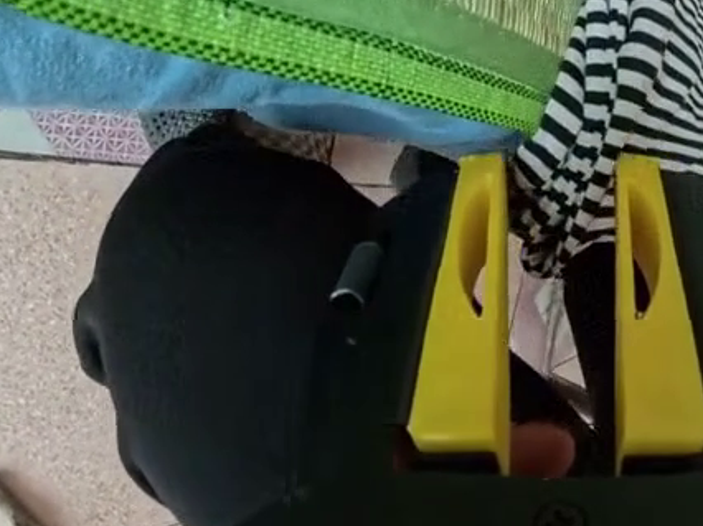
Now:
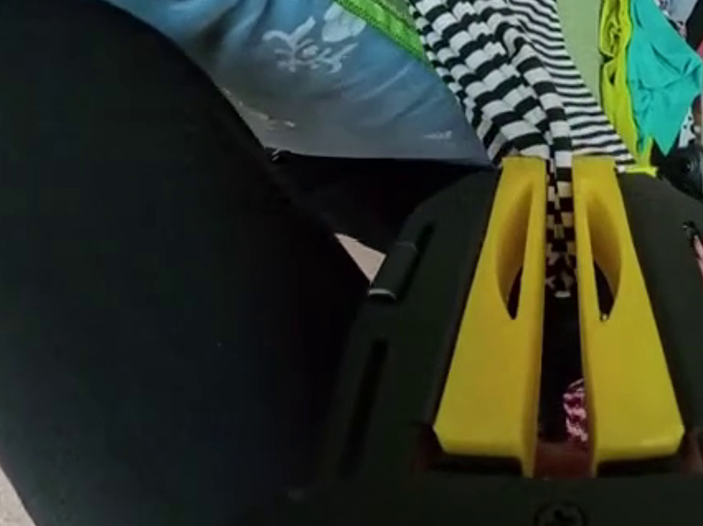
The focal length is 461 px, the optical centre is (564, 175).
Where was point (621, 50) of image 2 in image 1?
out of view
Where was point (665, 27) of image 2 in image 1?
out of view
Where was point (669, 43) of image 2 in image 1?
out of view
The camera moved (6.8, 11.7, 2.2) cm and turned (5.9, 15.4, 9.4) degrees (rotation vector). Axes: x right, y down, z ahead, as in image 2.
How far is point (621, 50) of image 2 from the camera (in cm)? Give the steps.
Same point in image 1: out of view, so can't triangulate
Estimated depth ≈ 117.3 cm
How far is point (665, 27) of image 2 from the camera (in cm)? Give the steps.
Same point in image 1: out of view, so can't triangulate
Estimated depth ≈ 148.2 cm
